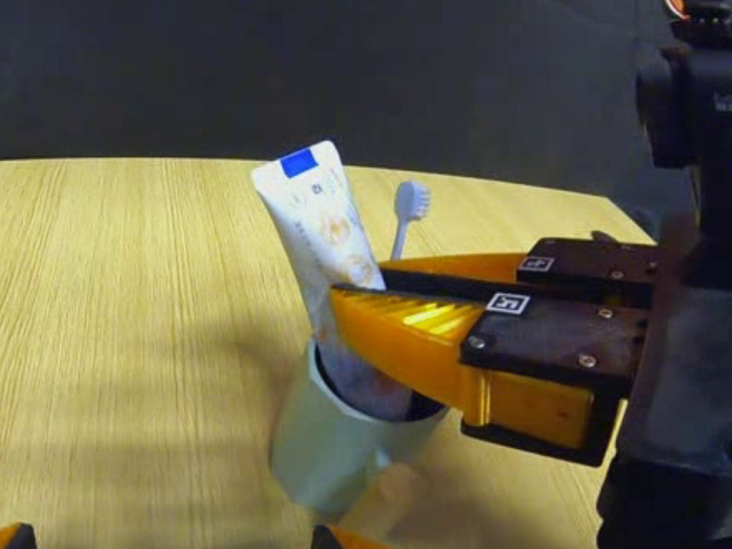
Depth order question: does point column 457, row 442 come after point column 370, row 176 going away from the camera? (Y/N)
N
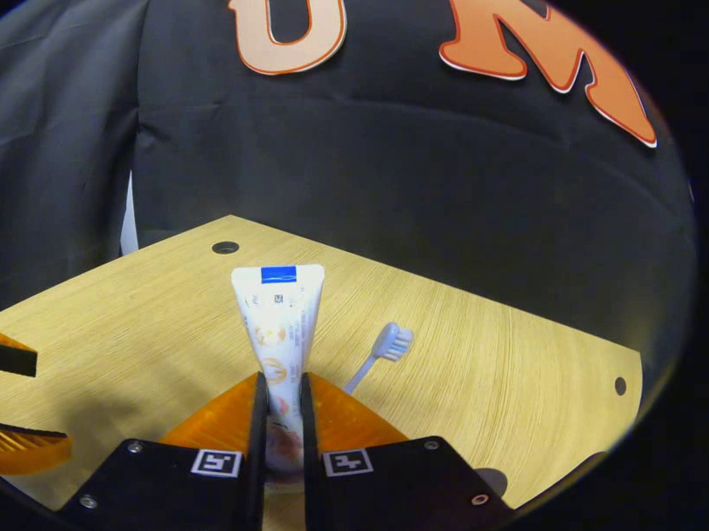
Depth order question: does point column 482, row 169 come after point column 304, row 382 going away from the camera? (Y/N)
Y
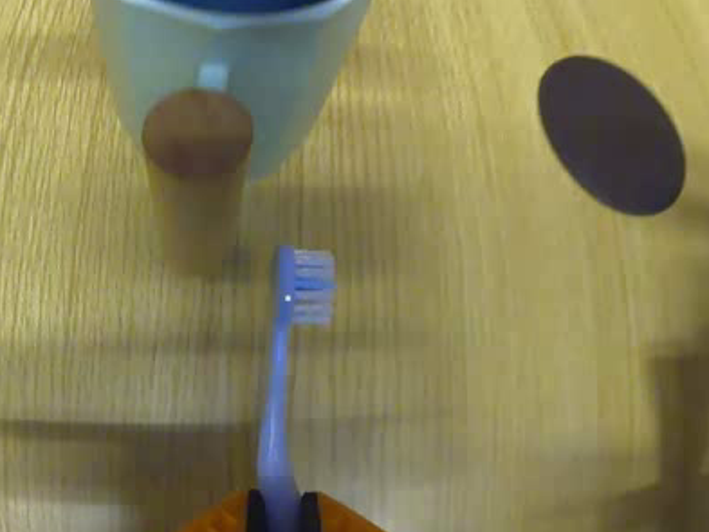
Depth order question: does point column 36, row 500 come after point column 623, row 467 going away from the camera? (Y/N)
N
